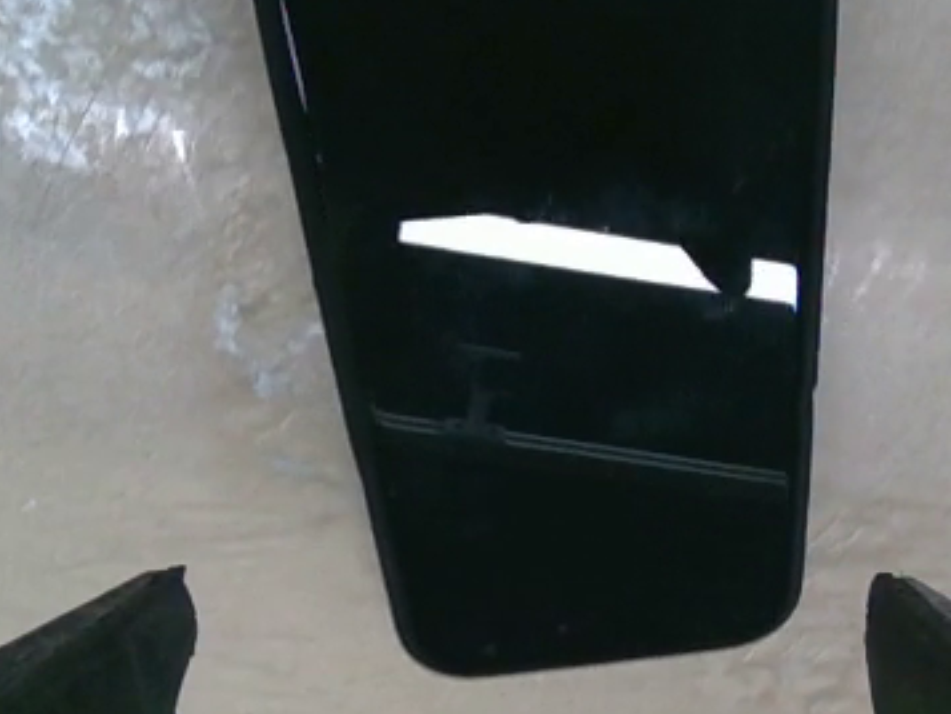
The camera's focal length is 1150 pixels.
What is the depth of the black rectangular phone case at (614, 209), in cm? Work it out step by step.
Real size ≈ 7.6 cm
Opposite edges: (304, 237), (826, 191)
Apparent size = √((826 - 304)² + (237 - 191)²) = 524 px
Distance from the camera = focal length · real size / apparent size = 1150 · 7.6 / 524 = 16.7 cm
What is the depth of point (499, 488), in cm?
19.2
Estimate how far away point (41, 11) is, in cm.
15.3
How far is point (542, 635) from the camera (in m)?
0.213
